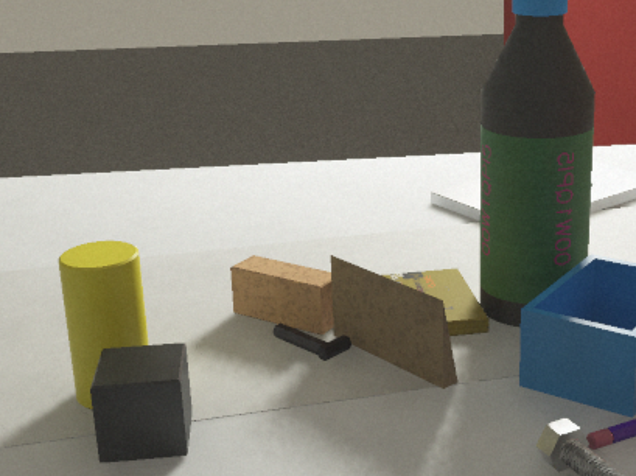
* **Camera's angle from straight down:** 69 degrees
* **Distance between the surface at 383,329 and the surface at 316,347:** 4 cm
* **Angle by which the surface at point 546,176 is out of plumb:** 0 degrees
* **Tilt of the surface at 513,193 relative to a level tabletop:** 90 degrees
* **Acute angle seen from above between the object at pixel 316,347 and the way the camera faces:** 42 degrees
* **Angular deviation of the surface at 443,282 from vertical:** 90 degrees
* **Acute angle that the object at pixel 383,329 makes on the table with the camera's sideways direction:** 51 degrees
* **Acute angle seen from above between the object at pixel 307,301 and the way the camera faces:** 54 degrees
